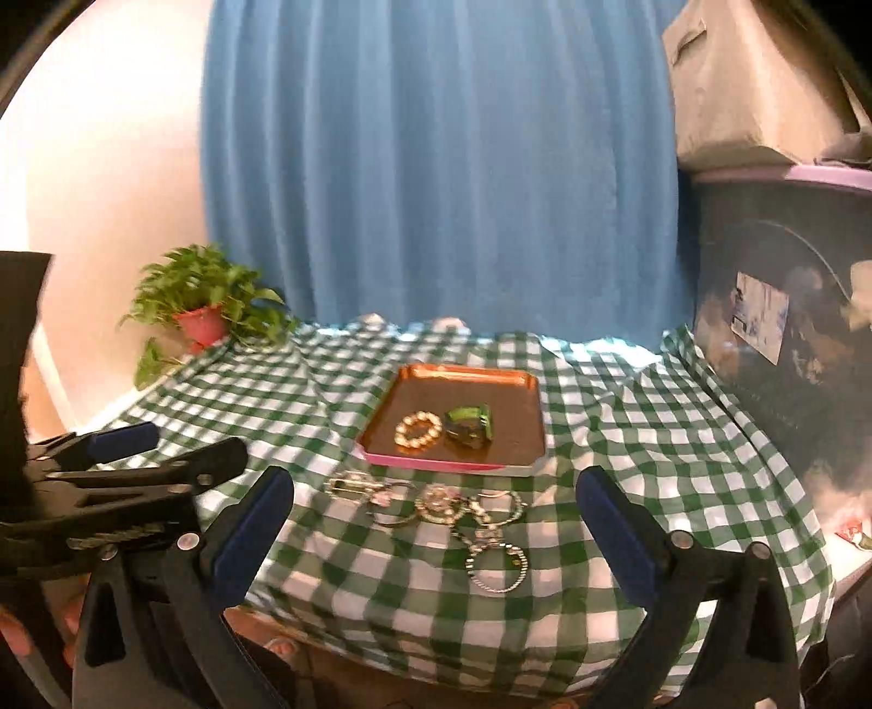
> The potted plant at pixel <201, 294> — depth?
In this image, the depth of the potted plant at pixel <201, 294> is roughly 26.2 inches.
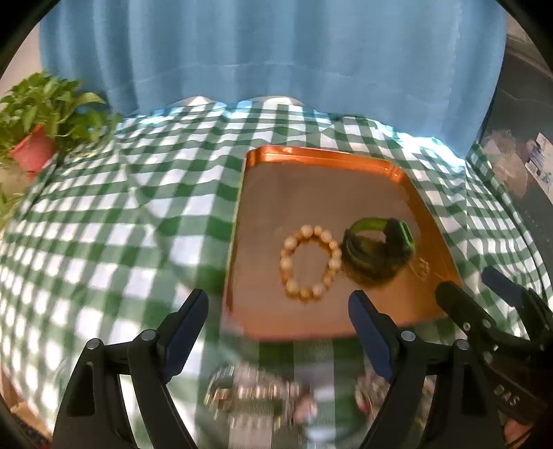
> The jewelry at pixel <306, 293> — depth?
In this image, the depth of the jewelry at pixel <306, 293> is roughly 7.0 inches.
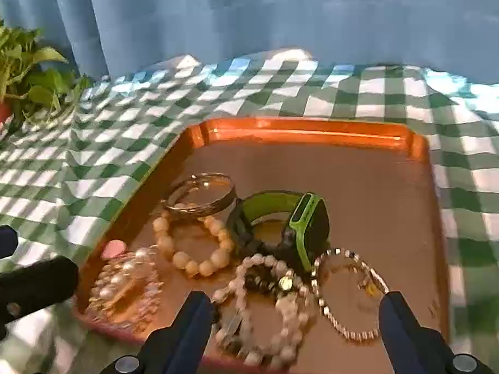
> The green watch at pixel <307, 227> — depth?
In this image, the depth of the green watch at pixel <307, 227> is roughly 7.6 inches.
